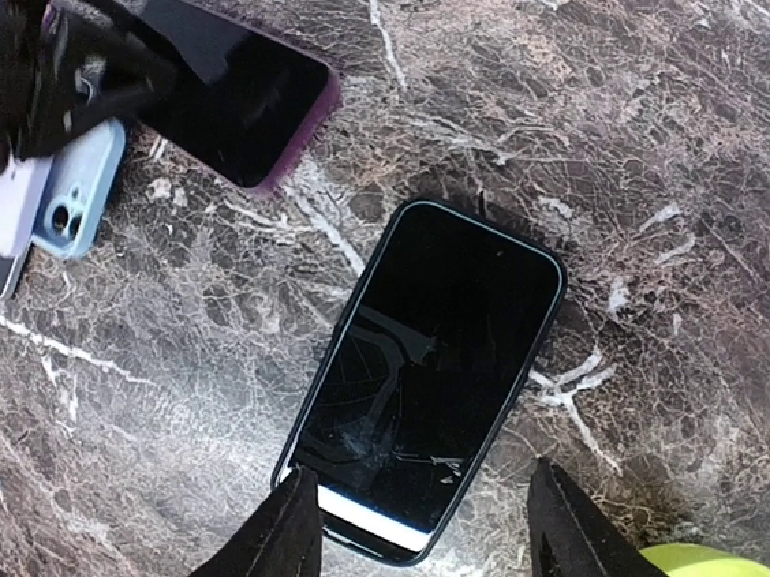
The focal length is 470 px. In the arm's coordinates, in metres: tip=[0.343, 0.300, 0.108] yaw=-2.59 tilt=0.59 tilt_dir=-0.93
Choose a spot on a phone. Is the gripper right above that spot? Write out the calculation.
Phone: at (444, 323)
Spot straight below the gripper: (439, 415)
Offset right in the picture ~ 0.003 m
Offset up in the picture ~ 0.037 m
Picture right, in the arm's axes = (cos(yaw), sin(yaw)) = (cos(-2.59), sin(-2.59)) = (-0.852, -0.524)
Picture up, in the arm's axes = (-sin(yaw), cos(yaw)) = (0.524, -0.852)
Move = offset right * picture right + offset up * picture up = 0.003 * (-0.852, -0.524) + 0.037 * (0.524, -0.852) = (0.017, -0.033) m
Goal = tip + move = (0.343, 0.300) + (0.017, -0.033) = (0.360, 0.267) m
Distance to move = sqrt(0.017**2 + (-0.033)**2) = 0.037 m
Lined up (within 0.02 m)? 0.037 >= 0.02, so no
